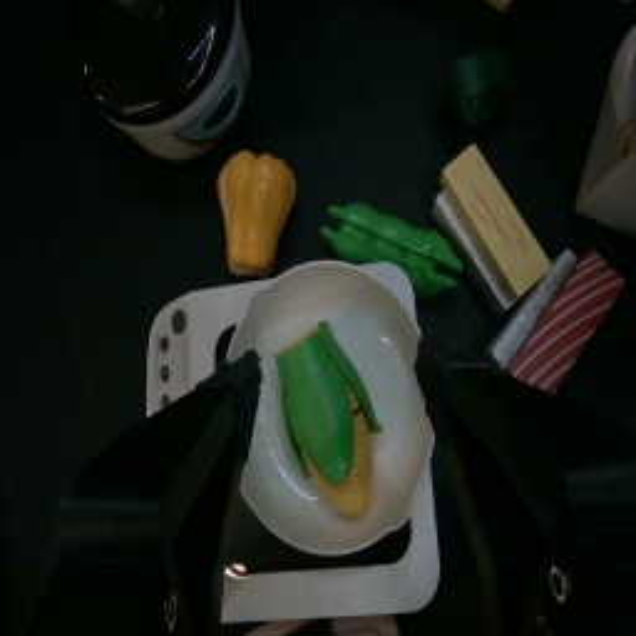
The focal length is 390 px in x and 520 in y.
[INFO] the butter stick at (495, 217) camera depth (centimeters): 24.1
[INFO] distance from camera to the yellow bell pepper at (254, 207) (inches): 10.2
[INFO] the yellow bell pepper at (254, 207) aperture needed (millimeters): 44
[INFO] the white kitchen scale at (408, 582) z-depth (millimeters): 236
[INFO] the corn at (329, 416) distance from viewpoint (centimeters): 22.3
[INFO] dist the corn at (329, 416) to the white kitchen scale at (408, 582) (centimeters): 9.4
